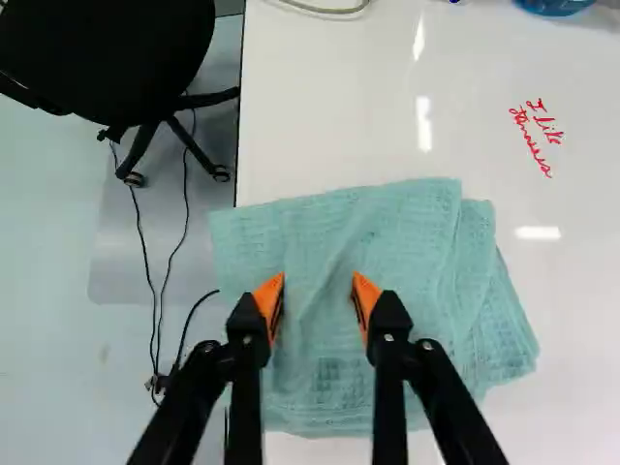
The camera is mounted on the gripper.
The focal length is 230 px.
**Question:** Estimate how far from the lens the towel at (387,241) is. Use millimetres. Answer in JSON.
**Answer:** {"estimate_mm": 201}

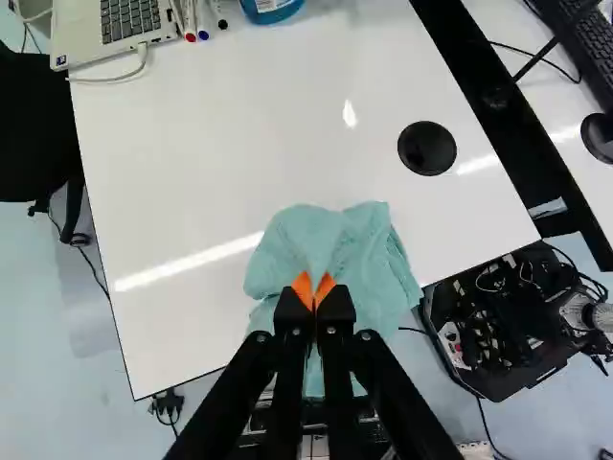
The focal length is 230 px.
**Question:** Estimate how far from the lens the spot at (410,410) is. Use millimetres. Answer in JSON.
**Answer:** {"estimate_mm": 89}

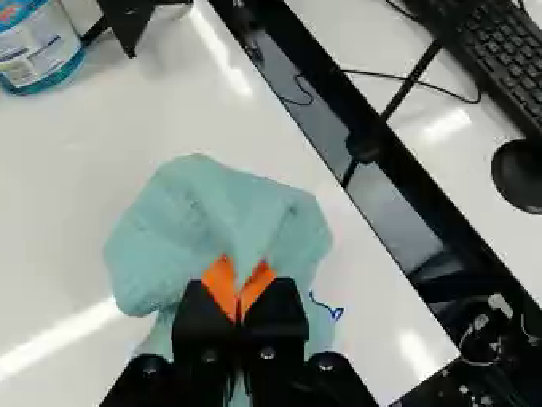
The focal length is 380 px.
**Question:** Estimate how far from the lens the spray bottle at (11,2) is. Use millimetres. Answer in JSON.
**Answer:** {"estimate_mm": 344}

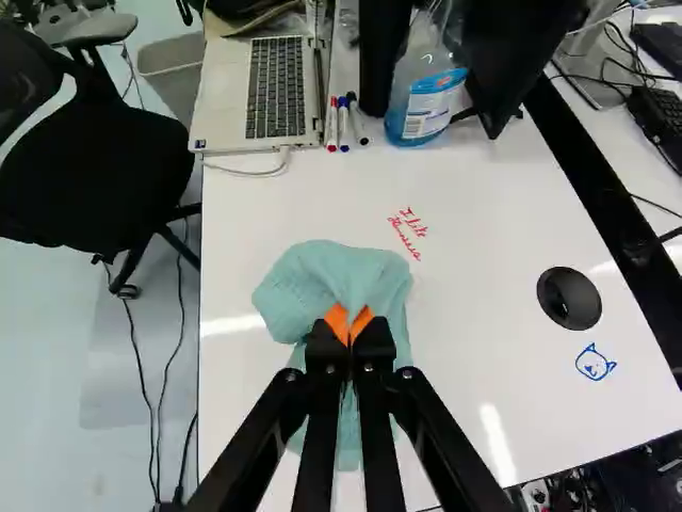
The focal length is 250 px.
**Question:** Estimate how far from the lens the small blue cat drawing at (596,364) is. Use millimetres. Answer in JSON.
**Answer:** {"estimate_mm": 320}

